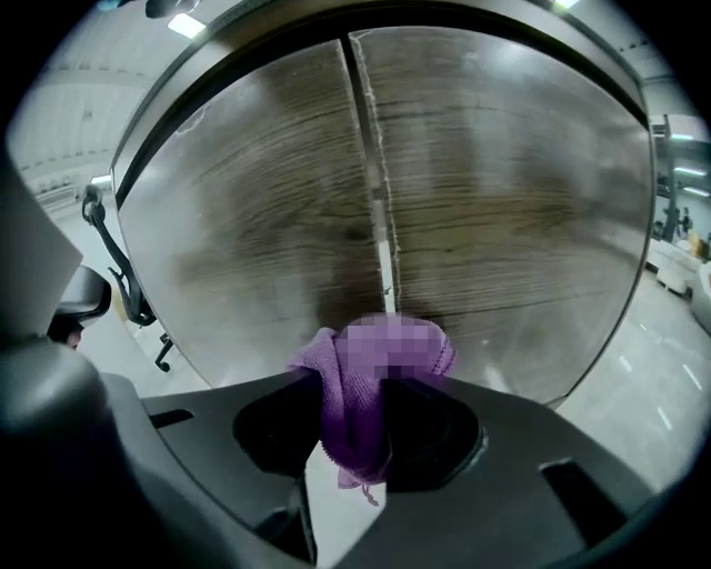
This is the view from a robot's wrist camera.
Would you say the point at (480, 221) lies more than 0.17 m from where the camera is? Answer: no
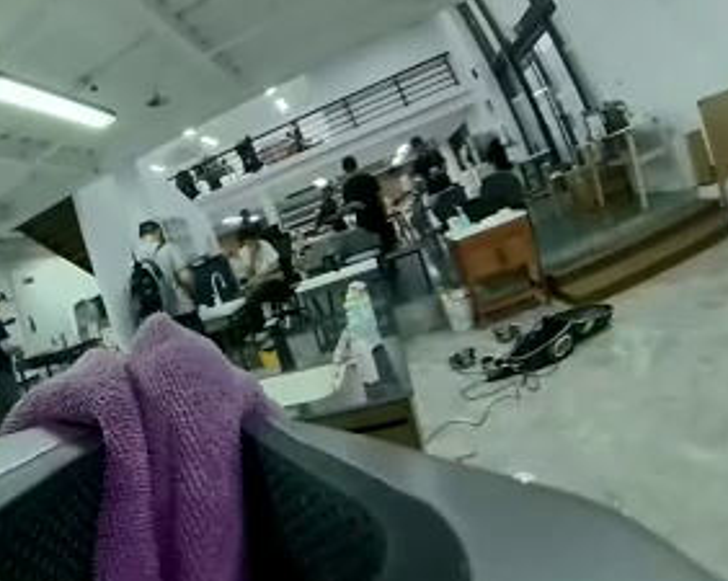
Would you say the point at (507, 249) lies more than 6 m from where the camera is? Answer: no
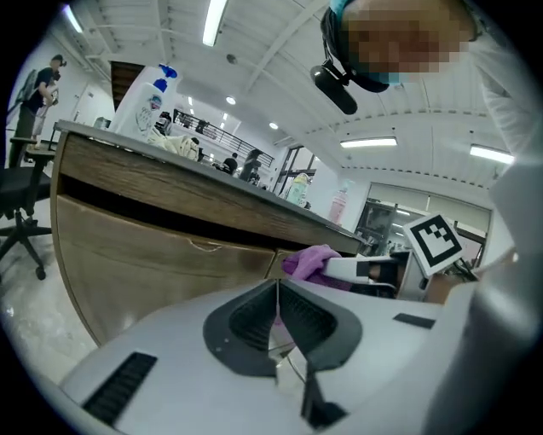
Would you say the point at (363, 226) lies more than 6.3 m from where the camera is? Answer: no
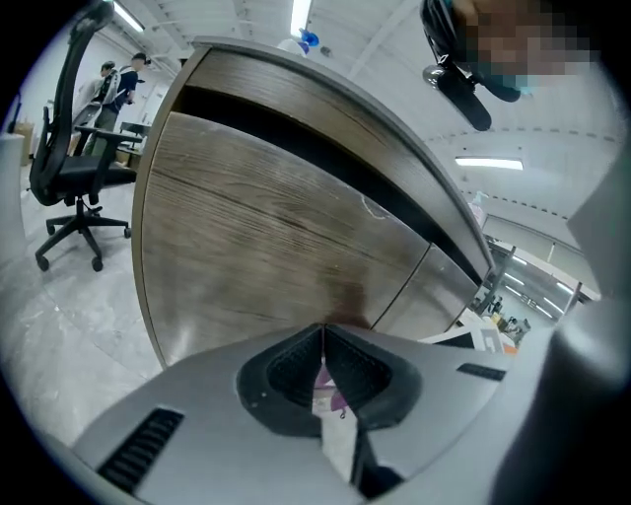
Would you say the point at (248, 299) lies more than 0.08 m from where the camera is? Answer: yes
